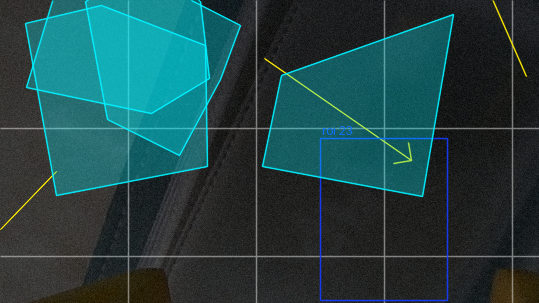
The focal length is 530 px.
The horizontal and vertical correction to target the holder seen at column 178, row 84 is 3.1 centimetres left and 2.8 centimetres up.
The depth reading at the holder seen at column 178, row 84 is 10.8 centimetres.
